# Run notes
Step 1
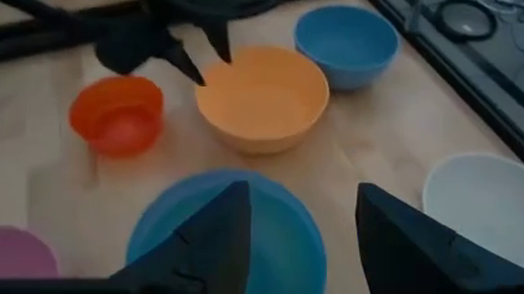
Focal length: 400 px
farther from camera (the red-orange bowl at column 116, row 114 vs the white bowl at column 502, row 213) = The red-orange bowl
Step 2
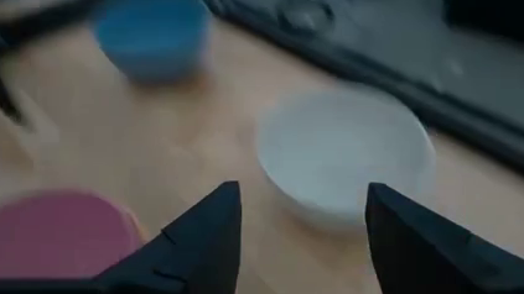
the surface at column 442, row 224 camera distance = 78 mm
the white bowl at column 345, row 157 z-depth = 425 mm
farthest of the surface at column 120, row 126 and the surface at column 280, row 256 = The surface at column 120, row 126
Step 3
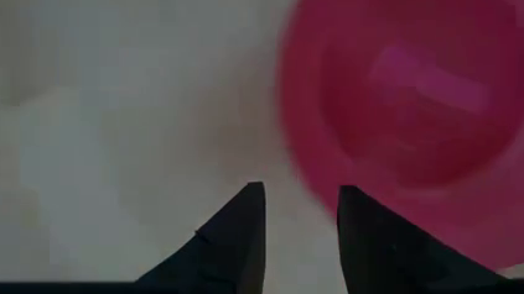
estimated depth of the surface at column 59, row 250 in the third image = 197 mm
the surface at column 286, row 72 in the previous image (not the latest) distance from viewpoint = 544 mm
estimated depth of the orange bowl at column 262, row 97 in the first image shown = 583 mm
